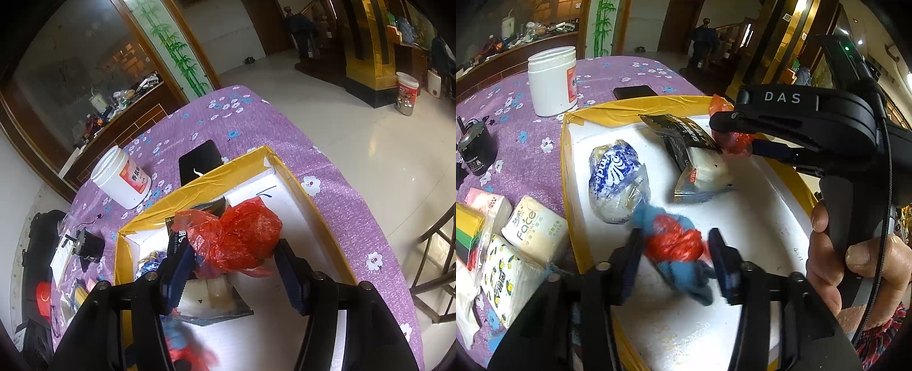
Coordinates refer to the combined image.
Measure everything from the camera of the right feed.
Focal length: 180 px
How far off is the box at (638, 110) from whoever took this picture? roughly 20.1cm
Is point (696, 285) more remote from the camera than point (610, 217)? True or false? false
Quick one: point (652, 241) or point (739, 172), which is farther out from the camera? point (739, 172)
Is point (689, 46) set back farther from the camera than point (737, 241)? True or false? true
